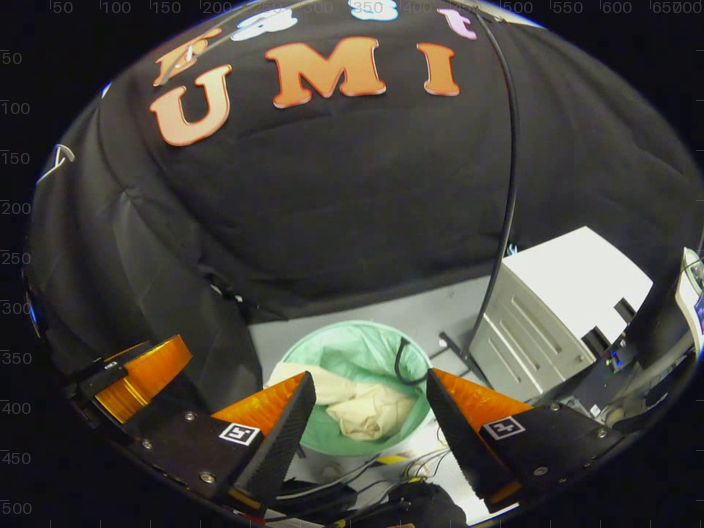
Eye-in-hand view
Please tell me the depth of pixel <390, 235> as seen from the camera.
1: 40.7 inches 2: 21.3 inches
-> 1
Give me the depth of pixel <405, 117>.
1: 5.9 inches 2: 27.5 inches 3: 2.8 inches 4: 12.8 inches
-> 2
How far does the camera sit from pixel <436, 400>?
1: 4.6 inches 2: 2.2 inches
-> 1
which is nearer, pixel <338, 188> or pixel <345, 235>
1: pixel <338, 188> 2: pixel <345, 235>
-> 1
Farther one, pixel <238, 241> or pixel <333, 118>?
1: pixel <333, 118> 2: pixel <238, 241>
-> 2
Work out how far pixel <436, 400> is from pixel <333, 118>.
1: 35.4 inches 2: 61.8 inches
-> 1
